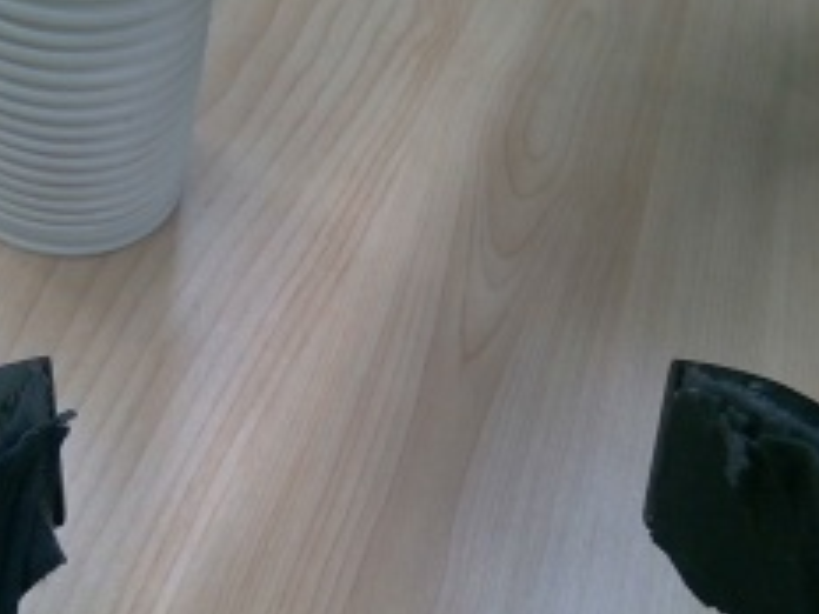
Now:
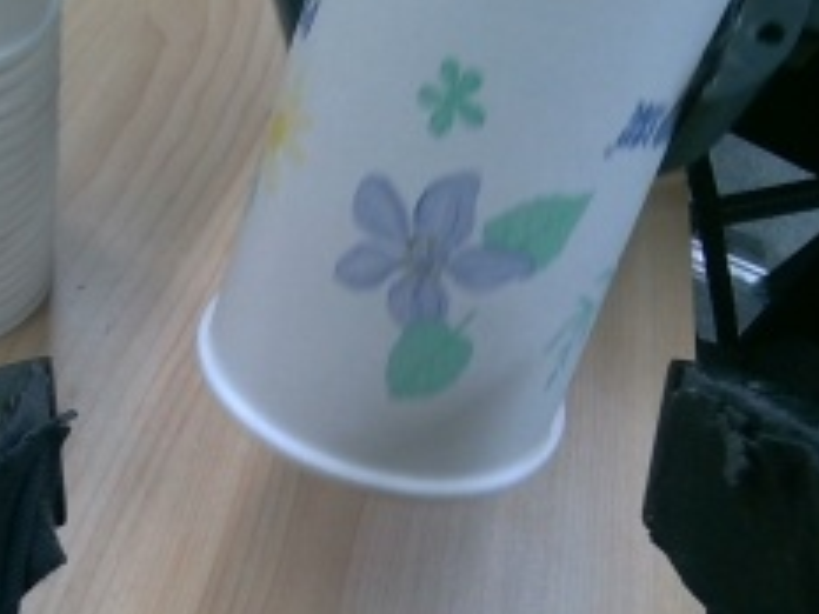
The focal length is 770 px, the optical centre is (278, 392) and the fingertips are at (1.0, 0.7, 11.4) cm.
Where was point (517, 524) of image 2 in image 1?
[631, 471]
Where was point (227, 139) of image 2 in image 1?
[355, 64]
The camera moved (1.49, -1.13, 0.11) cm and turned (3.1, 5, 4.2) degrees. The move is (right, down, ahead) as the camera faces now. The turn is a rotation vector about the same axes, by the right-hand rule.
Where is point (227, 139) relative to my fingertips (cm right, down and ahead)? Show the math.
Match in image 1: (355, 64)
Lens distortion: small
Without the rotation = (355, 64) rotated by (-3.1, -5, -4.2) degrees = (265, 111)
Shift in x = 265 - 227 = 38 px
Pixels from centre = 265 - 278 = -13 px
Depth = (focal length · move right - pixels from centre · move ahead) / shift = (770 · 1.49 - (-13) · 0.11) / 38 = (1147.3 - (-1.43)) / 38 = 1148.73 / 38 = 30.2 cm
Right of the camera = (x - centre x) · depth / focal length = (227 - 278) · 30.2 / 770 = -2.0 cm
Down from the camera = (y - centre y) · depth / focal length = (139 - 392) · 30.2 / 770 = -9.9 cm
Offset = (right, down, depth) - fingertips = (-2.0, -9.9, 30.2) - (1.0, 0.7, 11.4) = (-3.0, -10.6, 18.8) cm
Would the fingertips close on that exact spot? no
